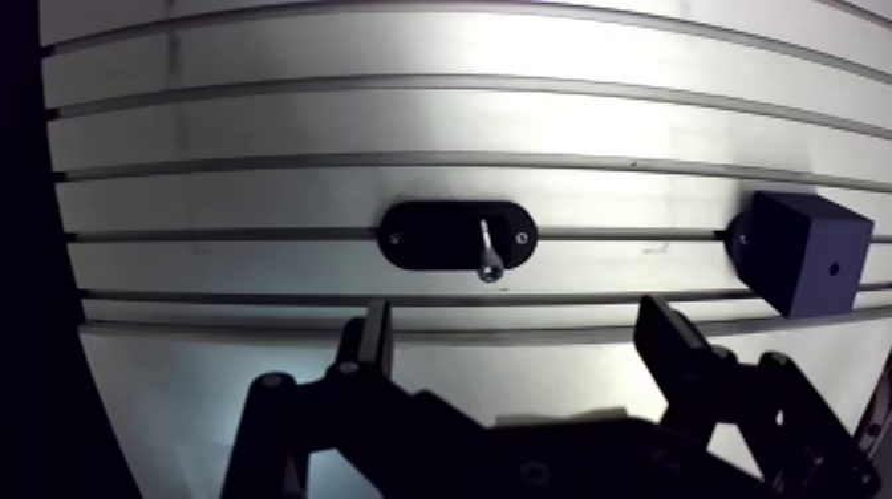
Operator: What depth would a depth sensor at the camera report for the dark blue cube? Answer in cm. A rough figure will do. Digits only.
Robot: 28
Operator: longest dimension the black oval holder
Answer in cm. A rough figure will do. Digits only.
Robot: 10
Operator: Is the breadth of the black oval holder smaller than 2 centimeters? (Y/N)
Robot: N
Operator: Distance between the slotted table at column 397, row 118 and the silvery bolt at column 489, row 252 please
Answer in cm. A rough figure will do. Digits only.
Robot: 10
